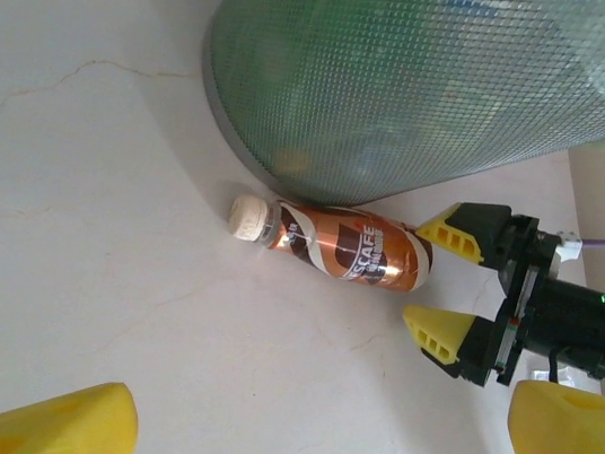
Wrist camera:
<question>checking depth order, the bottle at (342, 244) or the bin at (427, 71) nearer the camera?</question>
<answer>The nearer one is the bin.</answer>
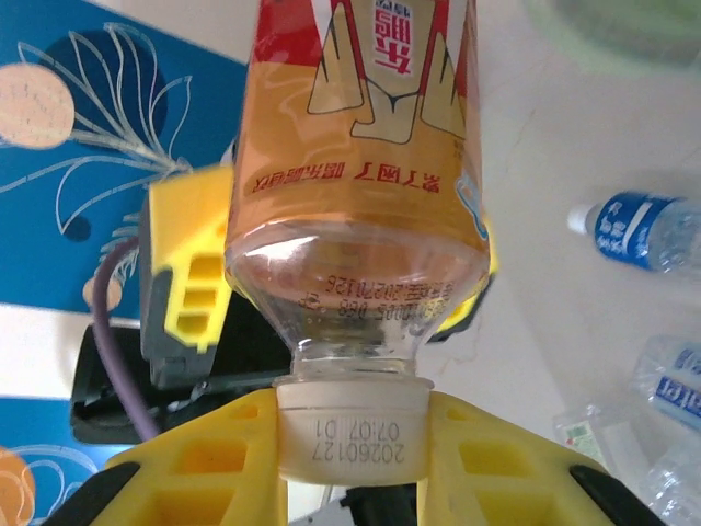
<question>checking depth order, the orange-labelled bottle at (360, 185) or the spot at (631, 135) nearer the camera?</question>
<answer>The nearer one is the orange-labelled bottle at (360, 185).</answer>
